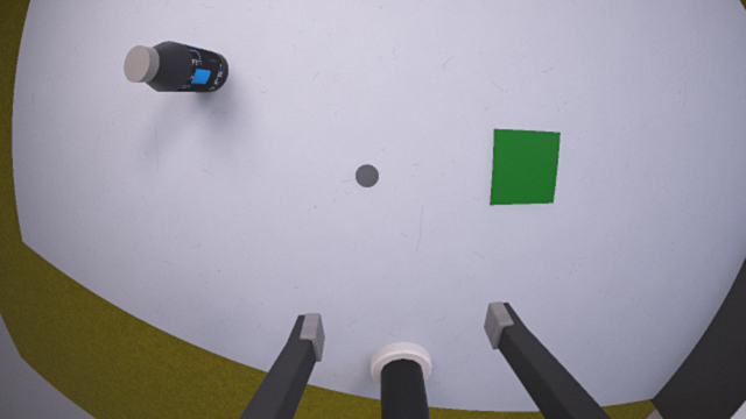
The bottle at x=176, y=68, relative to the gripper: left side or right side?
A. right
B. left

B. left

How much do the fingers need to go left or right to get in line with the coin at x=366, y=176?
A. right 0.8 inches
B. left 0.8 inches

B. left 0.8 inches

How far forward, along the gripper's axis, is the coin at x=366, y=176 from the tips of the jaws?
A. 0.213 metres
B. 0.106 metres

A. 0.213 metres

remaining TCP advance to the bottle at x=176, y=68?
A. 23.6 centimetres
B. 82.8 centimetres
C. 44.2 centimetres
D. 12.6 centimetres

D. 12.6 centimetres

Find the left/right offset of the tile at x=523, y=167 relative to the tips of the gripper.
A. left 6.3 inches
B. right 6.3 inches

B. right 6.3 inches

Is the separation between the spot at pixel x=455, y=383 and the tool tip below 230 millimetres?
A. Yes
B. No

B. No

